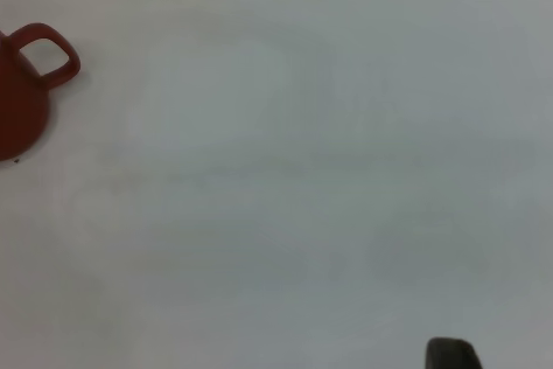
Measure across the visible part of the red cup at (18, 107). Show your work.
Real size ≈ 9.9 cm
Edges: (18, 29), (18, 155)
Apparent size = 155 − 29 = 126 px
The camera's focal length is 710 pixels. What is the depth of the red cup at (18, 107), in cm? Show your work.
Distance from the camera = focal length × real size / apparent size = 710 × 9.9 / 126 = 55.8 cm
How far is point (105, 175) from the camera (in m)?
0.564
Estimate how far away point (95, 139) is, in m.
0.581
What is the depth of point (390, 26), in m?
0.630
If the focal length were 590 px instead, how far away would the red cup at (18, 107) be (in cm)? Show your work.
Distance from the camera = focal length × real size / apparent size = 590 × 9.9 / 126 = 46.4 cm
